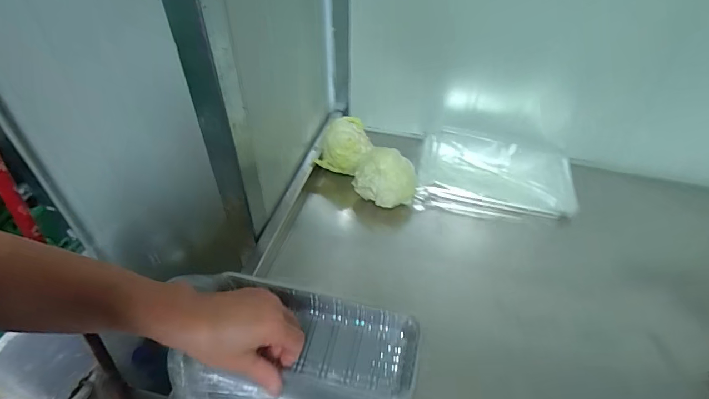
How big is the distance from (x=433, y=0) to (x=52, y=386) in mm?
1212

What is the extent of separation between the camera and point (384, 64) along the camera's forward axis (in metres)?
1.169

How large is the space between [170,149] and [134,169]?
0.094 meters

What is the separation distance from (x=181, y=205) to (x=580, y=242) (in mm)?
940

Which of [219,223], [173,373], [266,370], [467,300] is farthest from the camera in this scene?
[467,300]

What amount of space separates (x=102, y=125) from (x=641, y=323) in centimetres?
124.7

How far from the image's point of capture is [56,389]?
0.934 m

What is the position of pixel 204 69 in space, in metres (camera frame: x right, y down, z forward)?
(-0.164, -0.141, 0.445)

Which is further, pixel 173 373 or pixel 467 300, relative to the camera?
pixel 467 300

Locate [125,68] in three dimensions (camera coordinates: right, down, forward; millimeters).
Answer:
(-263, -151, 468)

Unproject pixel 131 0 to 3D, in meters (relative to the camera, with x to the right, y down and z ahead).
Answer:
(-0.222, -0.199, 0.408)

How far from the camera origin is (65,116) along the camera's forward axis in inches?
21.19

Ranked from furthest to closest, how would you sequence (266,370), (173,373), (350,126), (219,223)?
(350,126), (219,223), (173,373), (266,370)

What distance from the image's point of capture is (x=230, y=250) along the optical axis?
0.698 meters

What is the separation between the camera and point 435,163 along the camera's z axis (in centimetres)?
81.1

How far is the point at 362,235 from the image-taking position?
4.175ft

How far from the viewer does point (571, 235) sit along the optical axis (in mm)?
1043

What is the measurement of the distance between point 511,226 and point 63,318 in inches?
39.80

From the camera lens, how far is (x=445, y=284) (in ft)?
4.109

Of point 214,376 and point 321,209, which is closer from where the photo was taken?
point 214,376

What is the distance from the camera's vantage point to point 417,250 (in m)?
1.235

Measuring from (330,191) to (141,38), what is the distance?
0.435 meters

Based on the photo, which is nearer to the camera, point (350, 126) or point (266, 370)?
point (266, 370)
